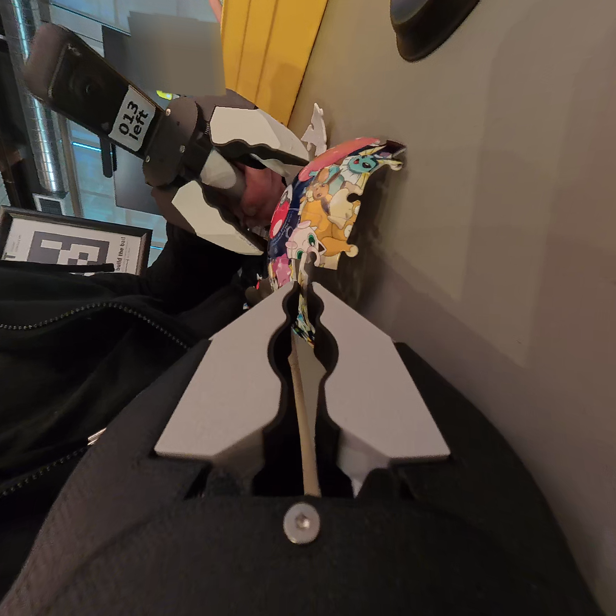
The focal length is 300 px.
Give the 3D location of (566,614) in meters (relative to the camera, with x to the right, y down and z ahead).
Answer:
(0.037, 0.044, 0.044)

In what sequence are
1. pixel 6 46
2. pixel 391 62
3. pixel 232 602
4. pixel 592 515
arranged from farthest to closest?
pixel 6 46 → pixel 391 62 → pixel 592 515 → pixel 232 602

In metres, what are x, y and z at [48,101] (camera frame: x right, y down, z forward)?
(-0.155, -0.123, 0.180)

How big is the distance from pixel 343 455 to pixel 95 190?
5.80 meters

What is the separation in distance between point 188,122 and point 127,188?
4081mm

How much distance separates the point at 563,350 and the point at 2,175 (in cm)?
473.3

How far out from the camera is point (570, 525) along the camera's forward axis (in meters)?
0.07

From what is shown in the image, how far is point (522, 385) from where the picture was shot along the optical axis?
3.28 inches

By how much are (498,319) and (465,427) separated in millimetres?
39

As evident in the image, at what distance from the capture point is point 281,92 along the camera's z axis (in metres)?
0.39

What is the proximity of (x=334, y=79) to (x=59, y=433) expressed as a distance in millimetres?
357

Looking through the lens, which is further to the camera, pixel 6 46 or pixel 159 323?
pixel 6 46

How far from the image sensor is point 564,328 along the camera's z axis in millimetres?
76

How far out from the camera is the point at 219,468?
0.06 metres

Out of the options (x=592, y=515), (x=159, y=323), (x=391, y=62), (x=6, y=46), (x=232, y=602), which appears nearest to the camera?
(x=232, y=602)

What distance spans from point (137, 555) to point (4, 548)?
0.723ft

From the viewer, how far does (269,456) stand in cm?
7.2

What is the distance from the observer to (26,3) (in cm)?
309.8

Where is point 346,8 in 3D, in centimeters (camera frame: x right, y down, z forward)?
(3.2, -25.6, 26.7)

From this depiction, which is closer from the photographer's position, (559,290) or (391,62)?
(559,290)

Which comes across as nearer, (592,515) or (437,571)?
(437,571)

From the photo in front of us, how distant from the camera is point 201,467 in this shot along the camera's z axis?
0.06 metres

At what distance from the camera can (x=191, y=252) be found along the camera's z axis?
14.48 inches
